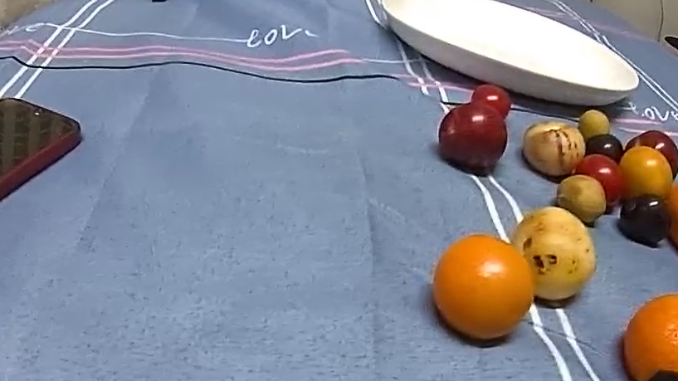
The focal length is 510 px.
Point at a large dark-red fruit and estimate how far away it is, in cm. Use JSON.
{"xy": [474, 138], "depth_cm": 26.1}
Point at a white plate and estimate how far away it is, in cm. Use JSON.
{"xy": [455, 21], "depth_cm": 48.4}
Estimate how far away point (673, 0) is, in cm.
113.7
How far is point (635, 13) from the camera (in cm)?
118.0
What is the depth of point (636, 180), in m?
0.258
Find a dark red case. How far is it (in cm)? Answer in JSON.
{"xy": [7, 179], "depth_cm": 21.7}
